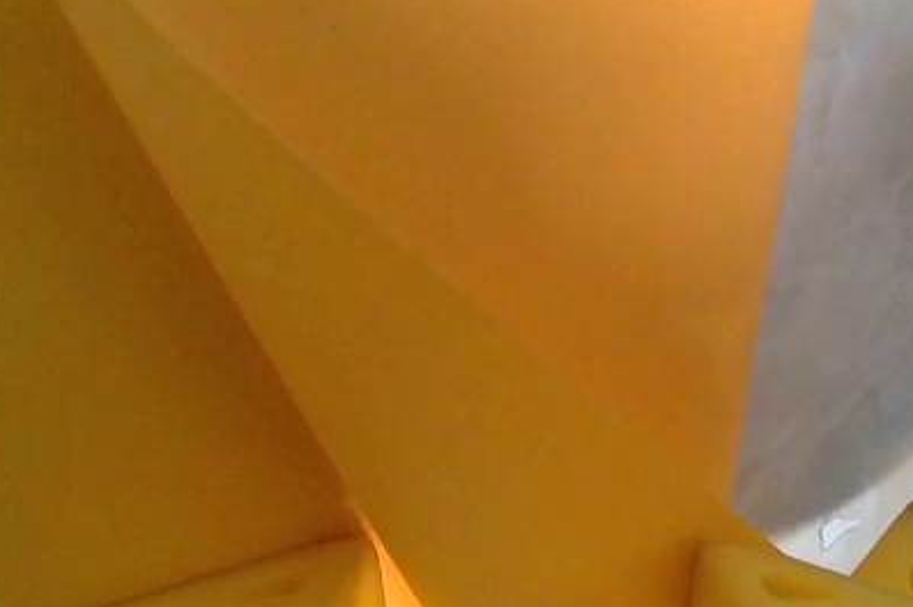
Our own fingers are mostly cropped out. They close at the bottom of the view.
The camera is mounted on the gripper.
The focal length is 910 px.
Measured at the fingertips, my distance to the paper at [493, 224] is 1.5 in.
